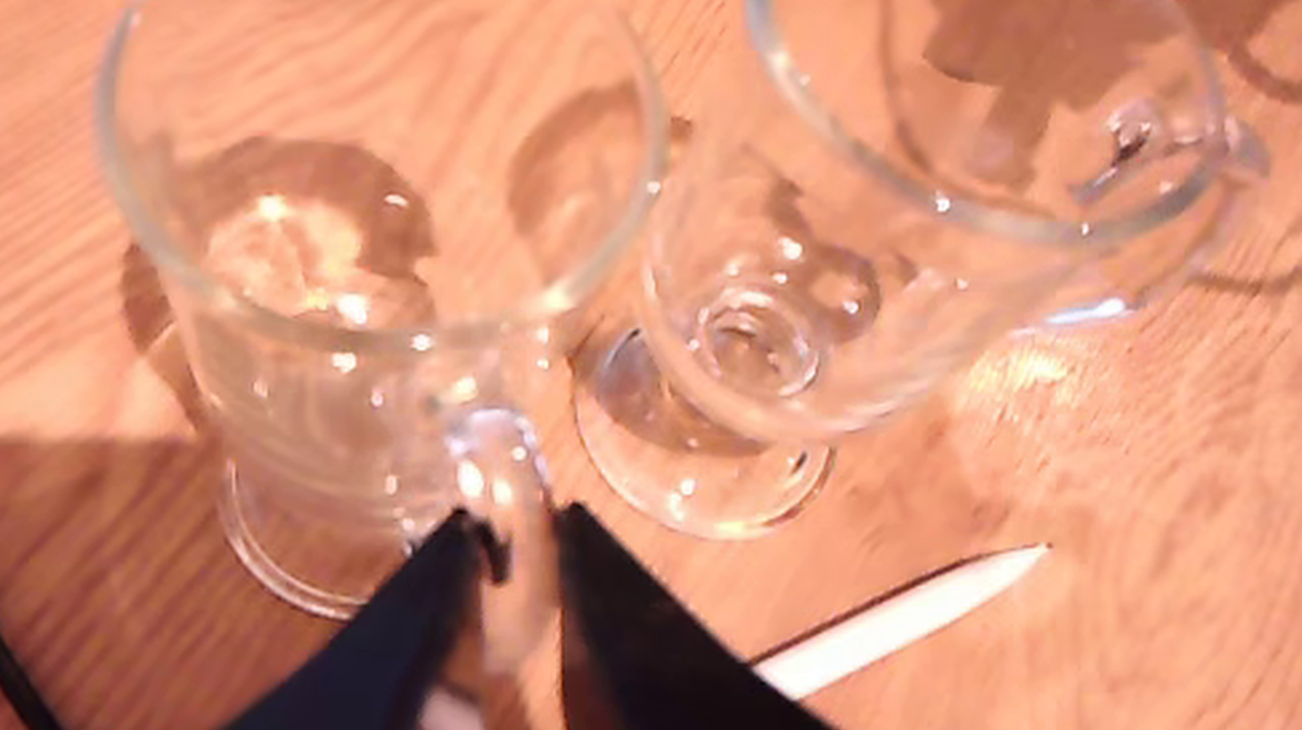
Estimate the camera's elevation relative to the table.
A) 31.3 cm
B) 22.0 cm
B) 22.0 cm
